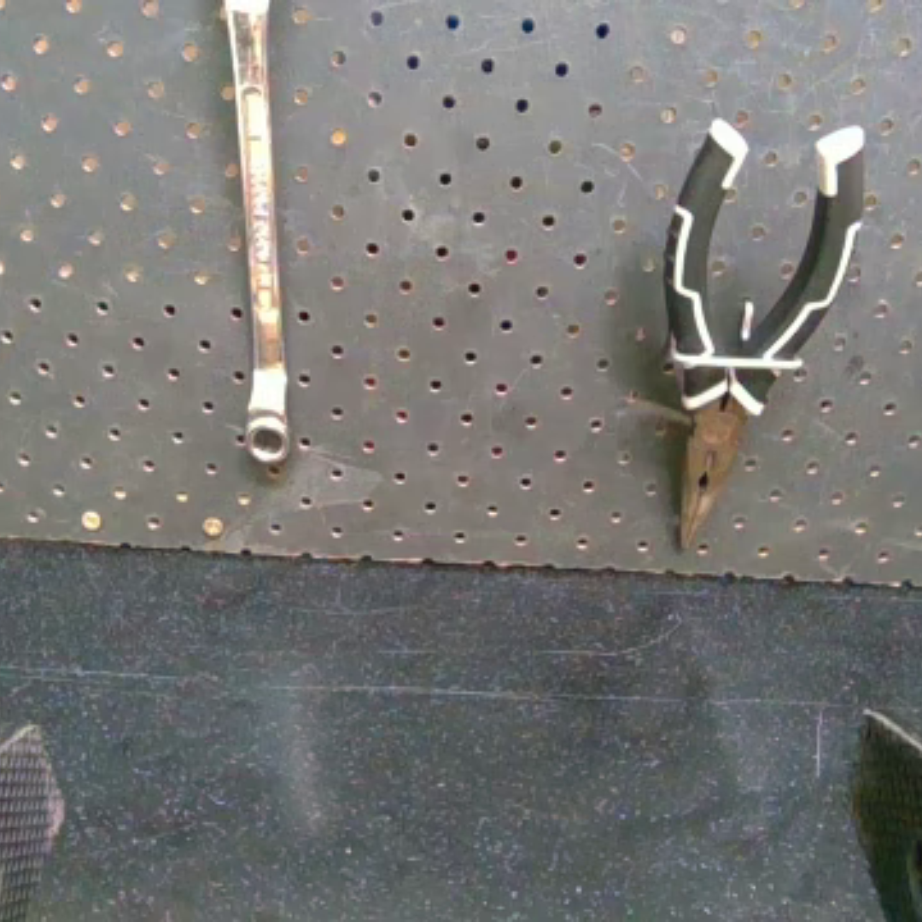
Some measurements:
Q1. The chrome wrench at (254, 98): still ahead of the fingertips after they advance 400 mm in the direction they face?
A1. No

Q2. To center the chrome wrench at (254, 98) on the gripper's axis, what sideways and vertical motion is required? Tell me briefly.
A2. Translate 78 mm left and 59 mm up.

